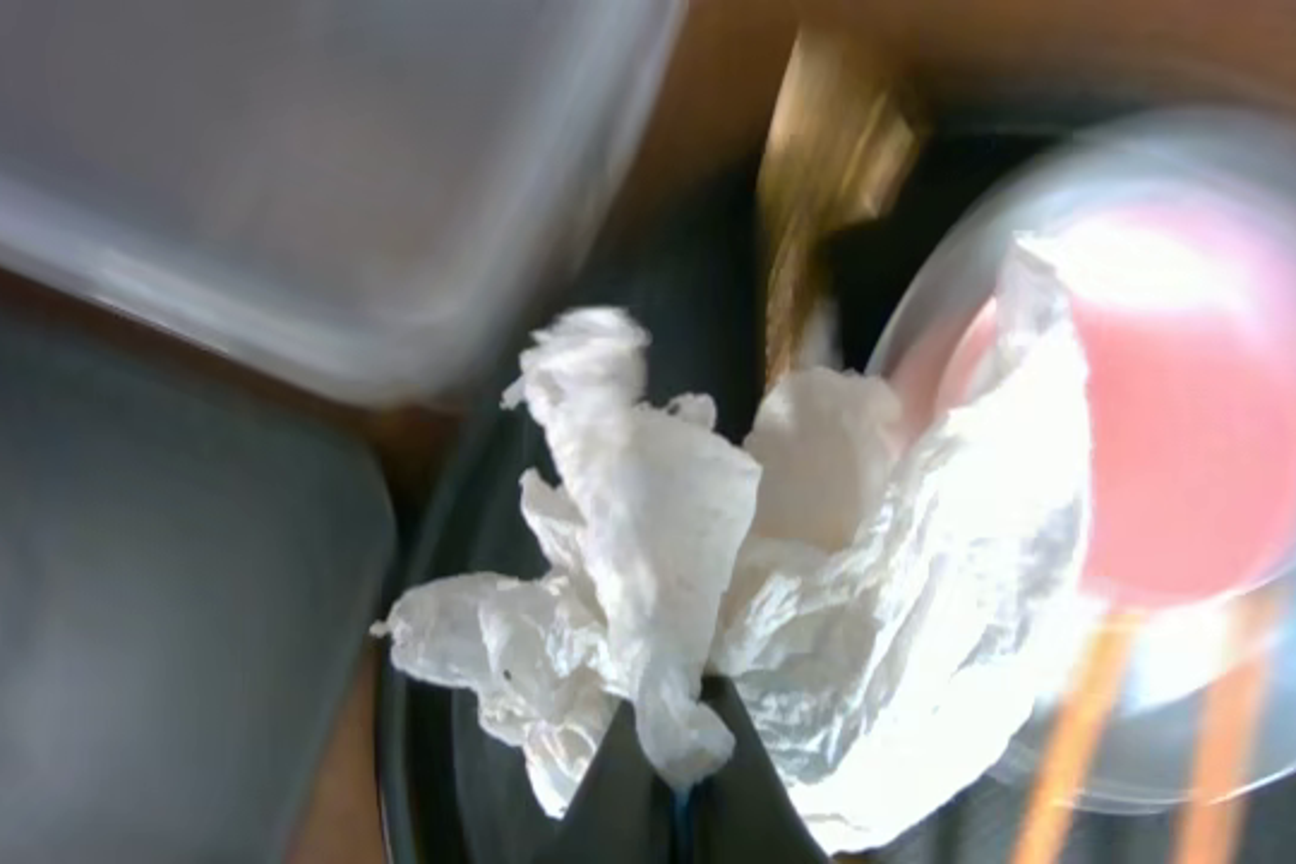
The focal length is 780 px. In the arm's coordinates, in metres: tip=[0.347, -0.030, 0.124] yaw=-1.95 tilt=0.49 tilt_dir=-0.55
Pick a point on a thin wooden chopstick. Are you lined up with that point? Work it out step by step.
Thin wooden chopstick: at (1086, 709)
Going straight down, the gripper lands at: (647, 560)
Error right in the image ≈ 0.135 m
Error up in the image ≈ -0.046 m
Image right, in the arm's axes = (cos(yaw), sin(yaw)) = (cos(-1.95), sin(-1.95)) = (-0.370, -0.929)
Image up, in the arm's axes = (-sin(yaw), cos(yaw)) = (0.929, -0.370)
Move = error right · image right + error up · image up = 0.135 · (-0.370, -0.929) + (-0.046) · (0.929, -0.370) = (-0.093, -0.108) m
Target = tip + move = (0.347, -0.030) + (-0.093, -0.108) = (0.254, -0.138) m
Distance to move = √((-0.093)² + (-0.108)²) = 0.143 m
Lined up (within 0.02 m)? 0.143 ≥ 0.02, so no
